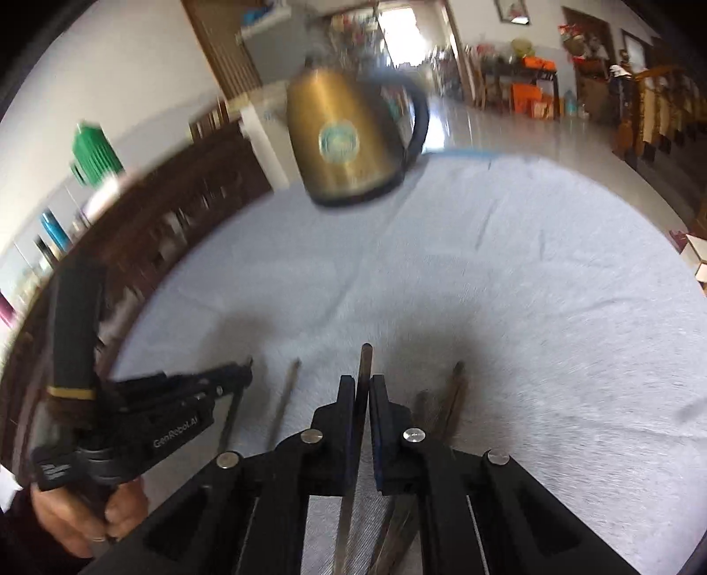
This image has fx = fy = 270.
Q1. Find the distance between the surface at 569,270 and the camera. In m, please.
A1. Looks like 0.20 m.

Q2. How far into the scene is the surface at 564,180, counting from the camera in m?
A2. The surface at 564,180 sits about 0.29 m away.

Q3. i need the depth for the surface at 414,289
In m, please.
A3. Its depth is about 0.24 m.

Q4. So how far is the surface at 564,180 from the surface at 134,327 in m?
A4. That's roughly 0.76 m.

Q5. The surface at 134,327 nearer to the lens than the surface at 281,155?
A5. Yes.

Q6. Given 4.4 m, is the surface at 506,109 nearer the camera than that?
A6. Yes.

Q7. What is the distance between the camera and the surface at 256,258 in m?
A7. Close to 0.35 m.

